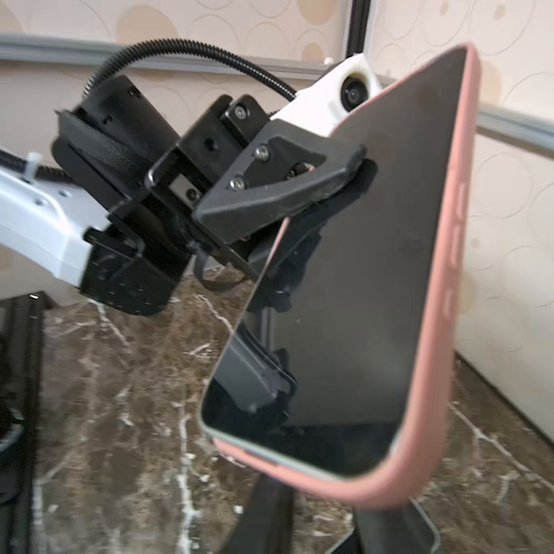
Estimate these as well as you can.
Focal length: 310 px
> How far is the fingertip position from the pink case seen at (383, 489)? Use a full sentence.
The gap between the jaw tips and the pink case seen at (383, 489) is about 5.3 centimeters.
